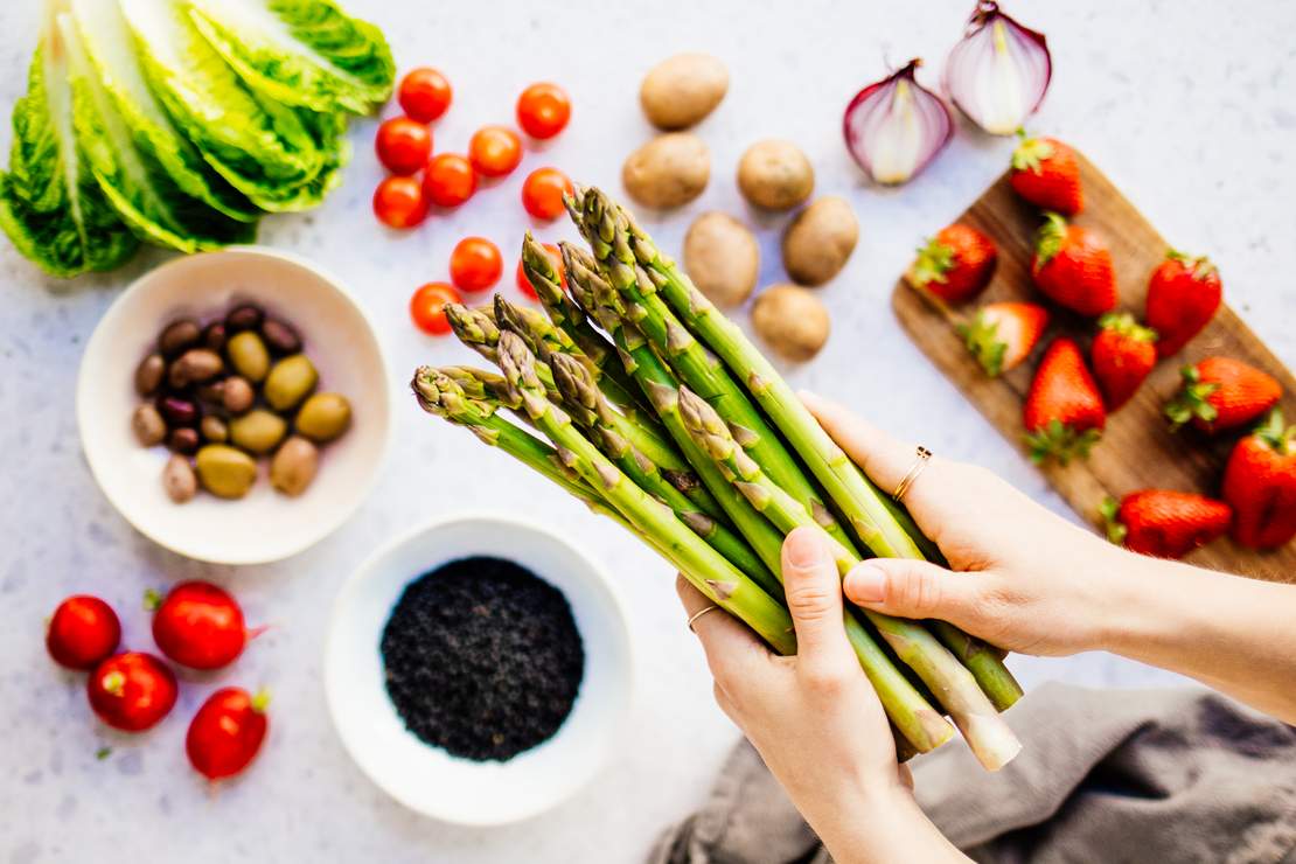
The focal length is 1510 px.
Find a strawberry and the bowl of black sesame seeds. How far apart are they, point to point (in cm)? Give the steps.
Strawberry: at (1165, 521), depth ≈ 63.8 cm
Bowl of black sesame seeds: at (480, 670), depth ≈ 62.9 cm
Offset in the image plane ≈ 29.4 cm
Depth offset = 63.8 − 62.9 = 0.9 cm
Total distance = √(offset in the image plane² + depth offset²) = √(29.4² + 0.9²) = 29.4 cm
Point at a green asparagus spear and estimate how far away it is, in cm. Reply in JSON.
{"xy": [892, 629], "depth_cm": 50.5}
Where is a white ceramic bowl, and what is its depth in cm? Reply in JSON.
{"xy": [260, 506], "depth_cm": 64.3}
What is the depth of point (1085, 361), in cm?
65.7
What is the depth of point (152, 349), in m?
0.637
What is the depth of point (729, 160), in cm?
66.6
